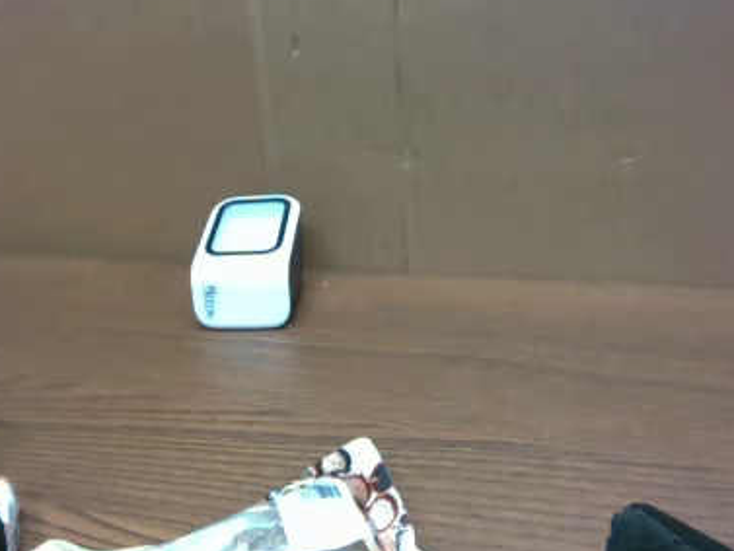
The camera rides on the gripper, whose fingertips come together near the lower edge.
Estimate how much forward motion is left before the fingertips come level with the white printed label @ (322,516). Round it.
~7 inches
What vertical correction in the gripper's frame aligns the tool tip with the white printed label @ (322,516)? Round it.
6 inches down
